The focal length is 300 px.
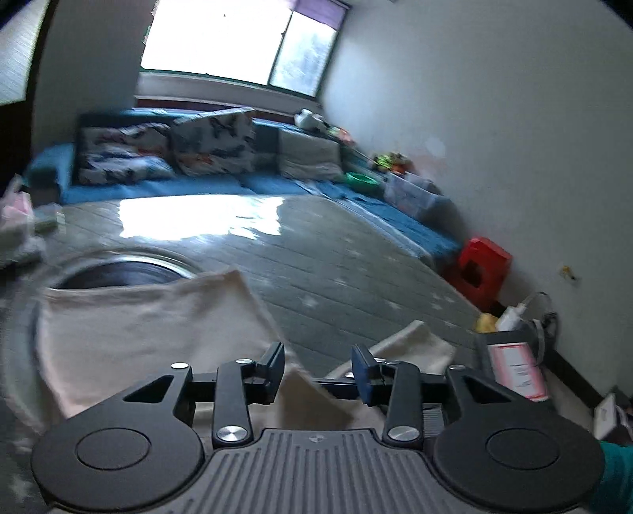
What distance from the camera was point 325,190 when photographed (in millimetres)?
2116

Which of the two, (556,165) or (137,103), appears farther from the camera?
(137,103)

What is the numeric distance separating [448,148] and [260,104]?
1.873 m

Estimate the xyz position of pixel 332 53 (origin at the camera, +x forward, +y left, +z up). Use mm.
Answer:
(2749, -156, 2680)

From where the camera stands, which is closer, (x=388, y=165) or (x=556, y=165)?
(x=556, y=165)

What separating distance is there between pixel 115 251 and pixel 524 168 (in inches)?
90.58

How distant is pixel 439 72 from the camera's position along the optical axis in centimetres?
190.7

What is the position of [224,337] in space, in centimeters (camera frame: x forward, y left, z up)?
(31.0, 10.5, -6.6)

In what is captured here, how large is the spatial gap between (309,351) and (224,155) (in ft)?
6.274

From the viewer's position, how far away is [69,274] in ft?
0.973

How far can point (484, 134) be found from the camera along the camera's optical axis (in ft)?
5.861

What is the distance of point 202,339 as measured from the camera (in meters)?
0.299

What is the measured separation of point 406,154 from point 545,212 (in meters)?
1.298

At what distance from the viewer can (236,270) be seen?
391 mm

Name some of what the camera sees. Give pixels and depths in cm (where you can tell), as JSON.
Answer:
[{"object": "garment", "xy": [131, 328], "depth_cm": 27.5}, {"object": "round table", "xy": [356, 269], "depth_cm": 53.7}, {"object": "dark sunken ring", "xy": [115, 272]}, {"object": "red stool", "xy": [480, 269], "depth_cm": 169.1}]

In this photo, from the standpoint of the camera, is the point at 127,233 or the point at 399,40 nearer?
the point at 127,233

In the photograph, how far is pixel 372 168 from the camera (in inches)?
97.07

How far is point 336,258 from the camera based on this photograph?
0.551m
